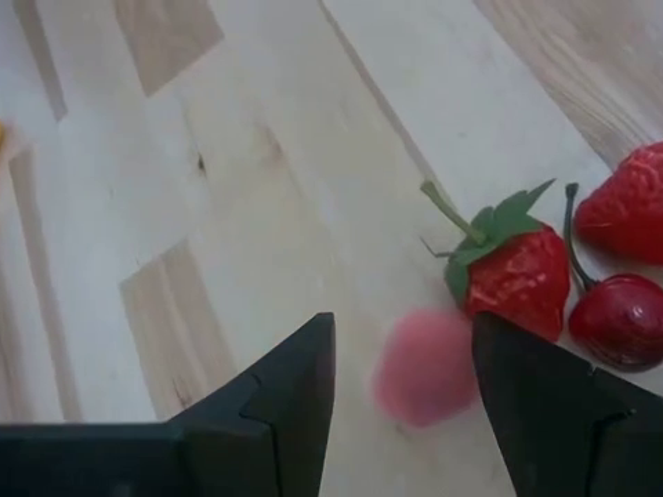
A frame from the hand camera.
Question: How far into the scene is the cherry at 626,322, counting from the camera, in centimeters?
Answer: The cherry at 626,322 sits about 10.1 centimeters away.

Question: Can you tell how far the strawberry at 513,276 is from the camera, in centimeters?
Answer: Looks like 10.3 centimeters.

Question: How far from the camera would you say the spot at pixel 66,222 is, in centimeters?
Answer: Roughly 21.5 centimeters.

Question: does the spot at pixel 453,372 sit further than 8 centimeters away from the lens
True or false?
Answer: true

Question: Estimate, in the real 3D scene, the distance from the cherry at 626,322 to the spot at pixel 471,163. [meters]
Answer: ~0.067 meters

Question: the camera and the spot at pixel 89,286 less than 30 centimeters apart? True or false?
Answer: true

